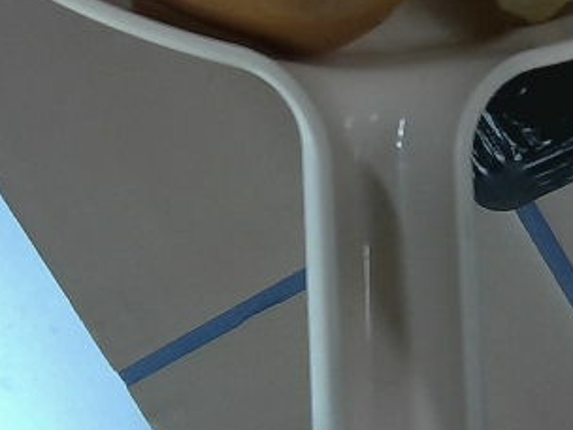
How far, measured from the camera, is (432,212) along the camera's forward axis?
146mm

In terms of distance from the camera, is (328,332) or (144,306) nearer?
(328,332)

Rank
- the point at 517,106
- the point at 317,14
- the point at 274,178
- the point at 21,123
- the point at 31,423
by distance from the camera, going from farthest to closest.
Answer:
the point at 31,423 → the point at 21,123 → the point at 274,178 → the point at 517,106 → the point at 317,14

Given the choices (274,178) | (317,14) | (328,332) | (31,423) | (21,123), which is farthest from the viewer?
(31,423)

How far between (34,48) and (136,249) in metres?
0.115

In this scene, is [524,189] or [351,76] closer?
[351,76]

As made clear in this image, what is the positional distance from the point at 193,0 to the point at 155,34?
0.019 meters

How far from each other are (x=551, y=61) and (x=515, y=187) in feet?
0.515

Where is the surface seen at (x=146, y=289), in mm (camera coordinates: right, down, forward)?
(-74, 39, 468)

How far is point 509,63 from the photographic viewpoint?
0.495ft

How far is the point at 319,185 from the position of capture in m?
0.148

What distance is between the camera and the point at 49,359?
4.669 feet

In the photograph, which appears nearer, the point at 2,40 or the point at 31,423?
the point at 2,40

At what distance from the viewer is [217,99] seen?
43.0cm

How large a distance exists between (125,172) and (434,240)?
0.327 m

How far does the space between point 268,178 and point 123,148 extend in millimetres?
78

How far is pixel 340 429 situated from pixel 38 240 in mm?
366

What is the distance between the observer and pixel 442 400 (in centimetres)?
14.3

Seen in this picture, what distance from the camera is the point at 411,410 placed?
14.4 cm

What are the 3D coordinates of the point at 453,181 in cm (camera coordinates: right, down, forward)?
(2.8, -0.6, 14.6)

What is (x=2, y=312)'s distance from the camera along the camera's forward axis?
4.669 ft

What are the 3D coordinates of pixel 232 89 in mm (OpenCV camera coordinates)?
(-26, -61, 426)

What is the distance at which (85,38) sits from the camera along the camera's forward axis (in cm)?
44.1
